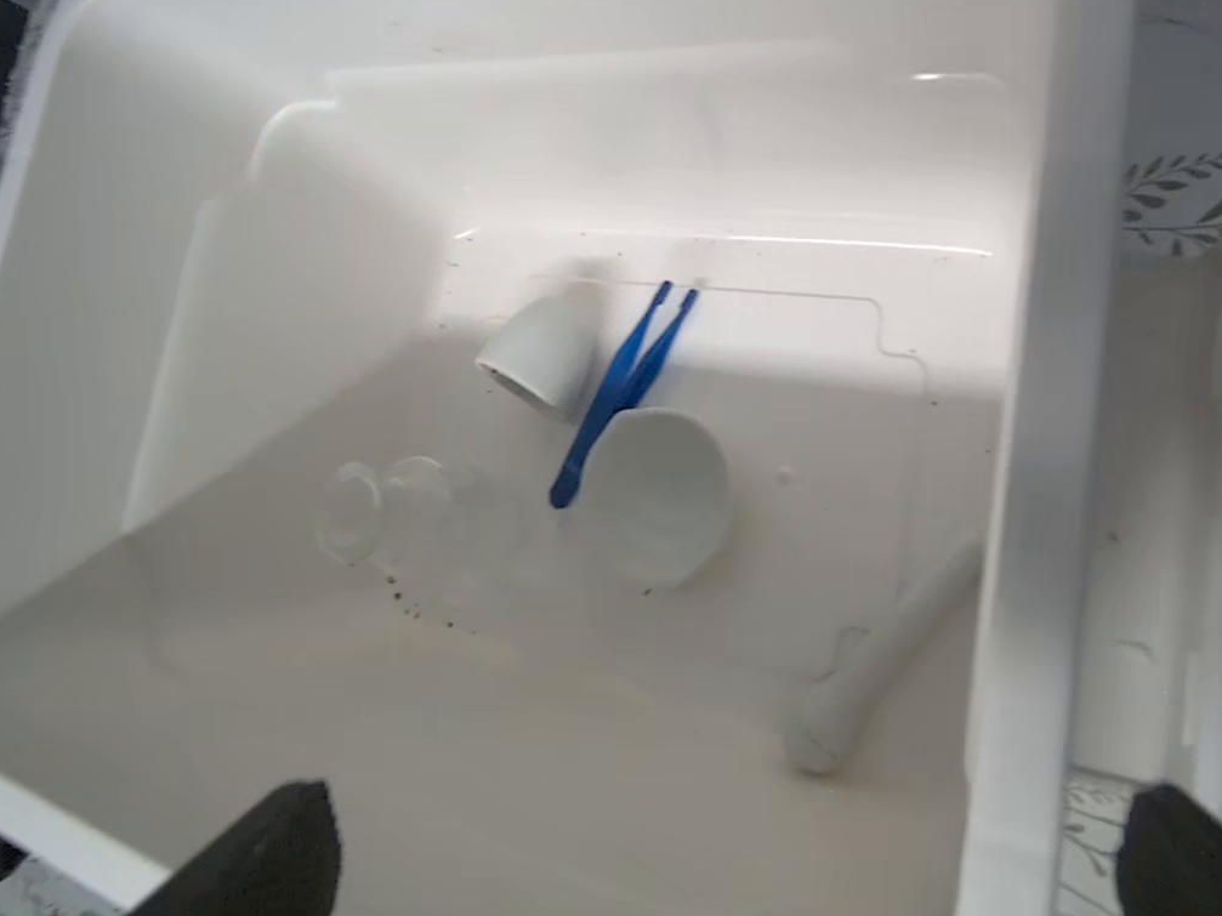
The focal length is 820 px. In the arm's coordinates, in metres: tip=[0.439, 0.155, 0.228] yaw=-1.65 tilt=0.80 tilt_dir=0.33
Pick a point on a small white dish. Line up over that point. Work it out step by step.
Small white dish: at (654, 498)
Spot straight below the gripper: (950, 669)
Offset right in the image ≈ -0.117 m
Offset up in the image ≈ 0.061 m
Image right, in the arm's axes = (cos(yaw), sin(yaw)) = (cos(-1.65), sin(-1.65)) = (-0.079, -0.997)
Image up, in the arm's axes = (-sin(yaw), cos(yaw)) = (0.997, -0.079)
Move = offset right × image right + offset up × image up = -0.117 × (-0.079, -0.997) + 0.061 × (0.997, -0.079) = (0.070, 0.112) m
Goal = tip + move = (0.439, 0.155) + (0.070, 0.112) = (0.509, 0.267) m
Distance to move = √(0.070² + 0.112²) = 0.132 m
Already lined up (within 0.02 m)? 0.132 ≥ 0.02, so no
